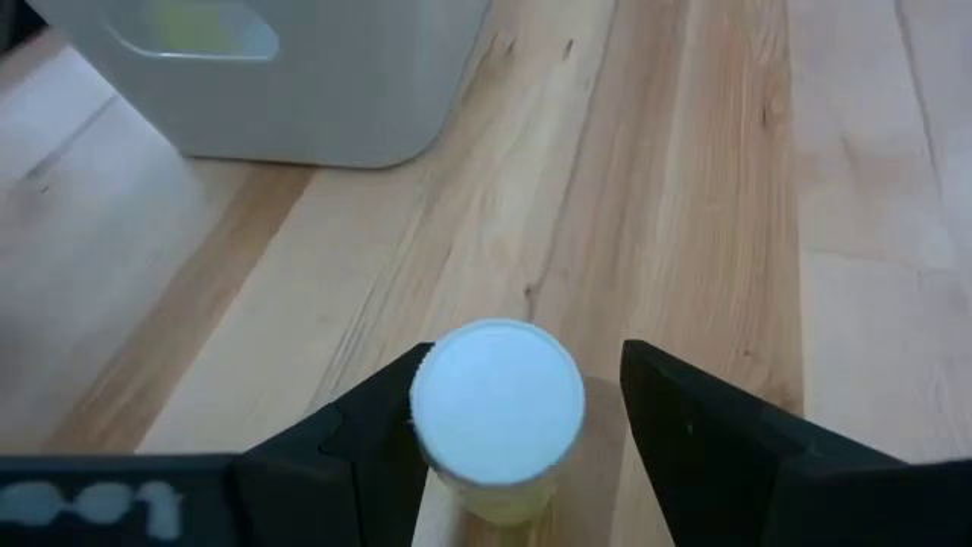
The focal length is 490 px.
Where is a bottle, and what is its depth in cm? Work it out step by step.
Pixel: (497, 403)
Edges: (455, 488), (538, 327)
Apparent size = √((538 - 455)² + (488 - 327)²) = 181 px
True size ≈ 2.9 cm
Depth = focal length × true size / apparent size = 490 × 2.9 / 181 = 7.9 cm
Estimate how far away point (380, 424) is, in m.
0.069
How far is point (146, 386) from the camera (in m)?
0.154
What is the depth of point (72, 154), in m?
0.223
